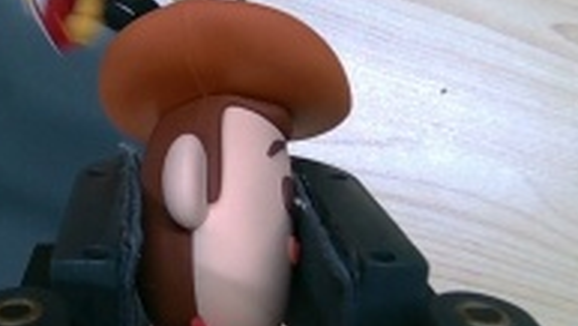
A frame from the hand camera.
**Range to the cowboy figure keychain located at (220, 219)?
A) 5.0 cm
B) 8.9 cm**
B

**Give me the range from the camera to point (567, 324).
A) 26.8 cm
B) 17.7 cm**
A

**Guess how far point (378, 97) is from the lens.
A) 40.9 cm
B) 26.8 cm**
B

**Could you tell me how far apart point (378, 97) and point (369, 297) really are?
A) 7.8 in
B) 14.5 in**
A

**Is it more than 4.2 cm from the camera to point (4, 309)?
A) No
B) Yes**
B

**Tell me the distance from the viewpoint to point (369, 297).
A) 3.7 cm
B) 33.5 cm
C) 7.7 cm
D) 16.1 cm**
C

